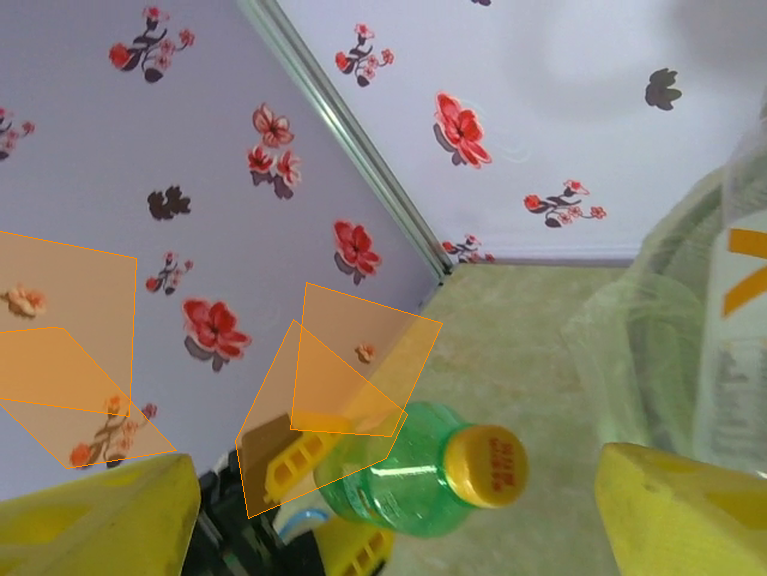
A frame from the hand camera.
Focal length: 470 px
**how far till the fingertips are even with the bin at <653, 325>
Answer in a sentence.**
Moving straight along its axis, the tool tip reaches the level of the bin at <653, 325> after 0.094 metres.

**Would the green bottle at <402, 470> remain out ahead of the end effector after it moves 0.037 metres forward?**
Yes

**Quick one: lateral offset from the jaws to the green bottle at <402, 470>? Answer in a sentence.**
Laterally, the green bottle at <402, 470> lies away from the gripper tips by 0.005 metres right.

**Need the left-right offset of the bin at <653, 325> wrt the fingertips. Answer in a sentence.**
For the fingers to line up with the bin at <653, 325>, the hand should shift 0.106 metres right.

